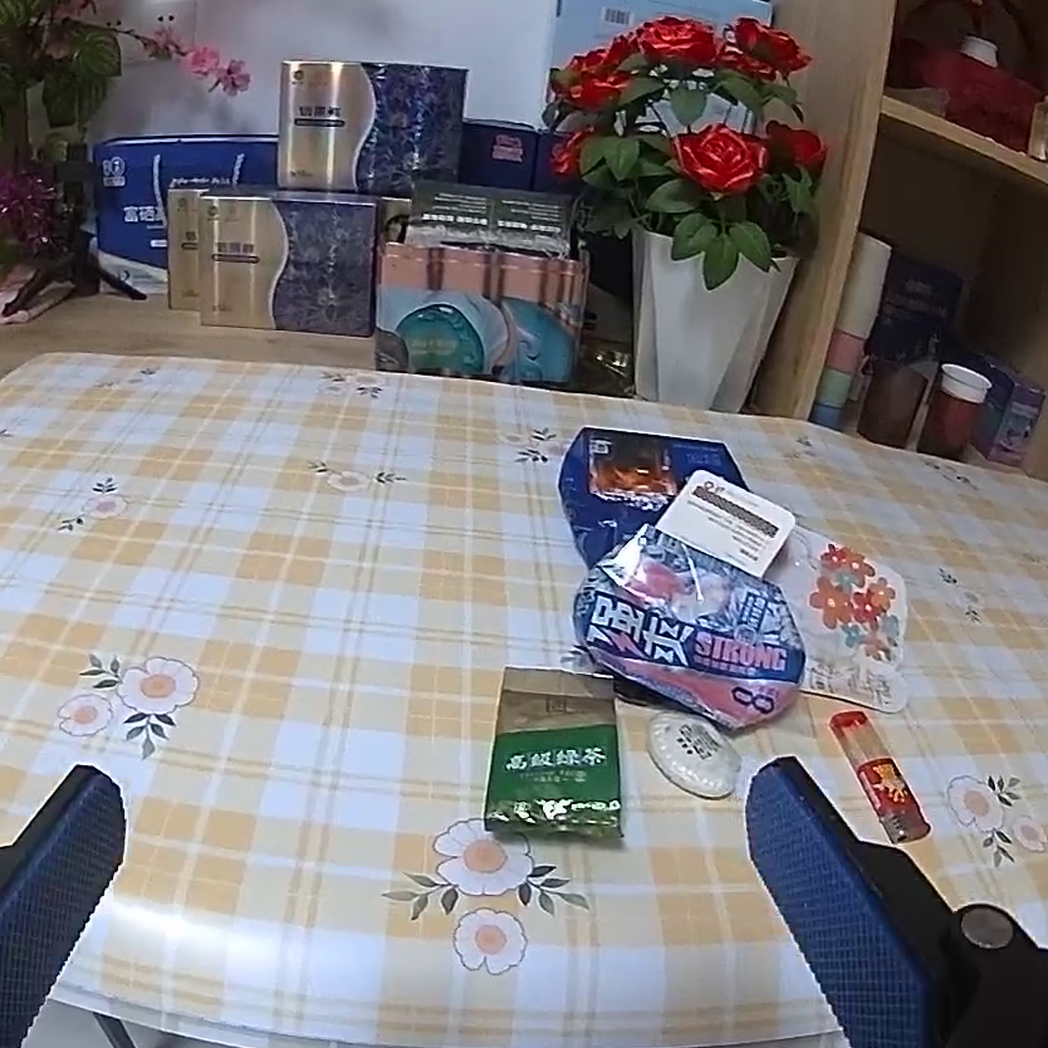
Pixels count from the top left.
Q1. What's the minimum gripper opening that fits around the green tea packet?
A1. About 0.055 m

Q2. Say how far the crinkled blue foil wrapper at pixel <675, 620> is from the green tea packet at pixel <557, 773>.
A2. About 0.120 m

